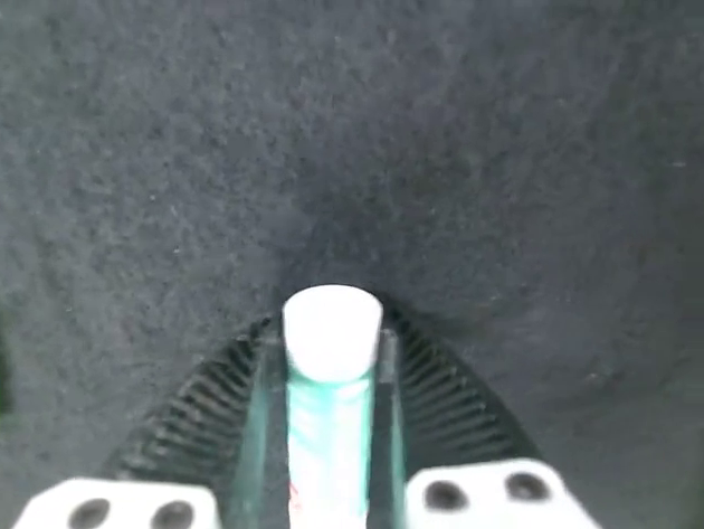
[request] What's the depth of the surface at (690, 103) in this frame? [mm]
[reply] It's 91 mm away.
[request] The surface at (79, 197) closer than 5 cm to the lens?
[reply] No.
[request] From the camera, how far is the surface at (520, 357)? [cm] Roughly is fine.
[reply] 12 cm or so.
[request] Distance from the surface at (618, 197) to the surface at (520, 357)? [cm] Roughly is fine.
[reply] Somewhere around 4 cm.
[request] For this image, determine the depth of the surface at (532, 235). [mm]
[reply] I'd say 104 mm.
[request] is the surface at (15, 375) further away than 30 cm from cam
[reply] No.
